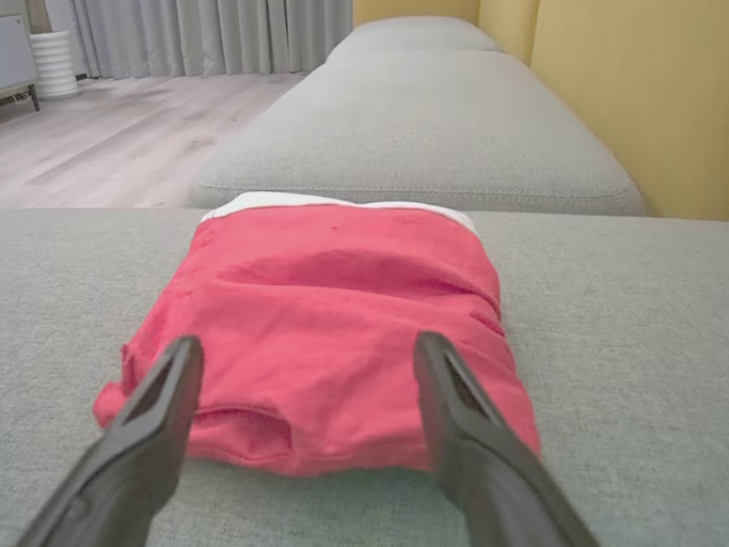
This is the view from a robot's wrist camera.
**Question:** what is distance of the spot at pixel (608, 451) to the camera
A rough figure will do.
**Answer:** about 212 millimeters

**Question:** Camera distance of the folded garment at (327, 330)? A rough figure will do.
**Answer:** about 199 millimeters

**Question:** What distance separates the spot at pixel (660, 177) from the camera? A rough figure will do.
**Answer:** about 683 millimeters

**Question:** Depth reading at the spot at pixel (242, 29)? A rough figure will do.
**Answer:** about 3520 millimeters

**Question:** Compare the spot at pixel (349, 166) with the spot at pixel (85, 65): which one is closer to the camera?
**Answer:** the spot at pixel (349, 166)

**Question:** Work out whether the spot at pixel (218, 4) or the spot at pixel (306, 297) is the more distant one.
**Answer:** the spot at pixel (218, 4)

